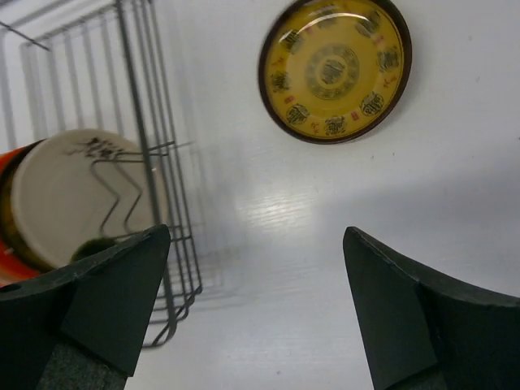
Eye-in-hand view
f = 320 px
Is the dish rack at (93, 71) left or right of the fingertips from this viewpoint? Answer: left
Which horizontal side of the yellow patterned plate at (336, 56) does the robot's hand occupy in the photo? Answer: left
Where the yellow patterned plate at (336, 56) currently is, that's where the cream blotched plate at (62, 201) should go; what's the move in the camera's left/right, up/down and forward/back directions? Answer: 259 millimeters right, 146 millimeters up and 33 millimeters forward
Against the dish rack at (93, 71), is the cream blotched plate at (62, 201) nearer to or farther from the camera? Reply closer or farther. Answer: closer
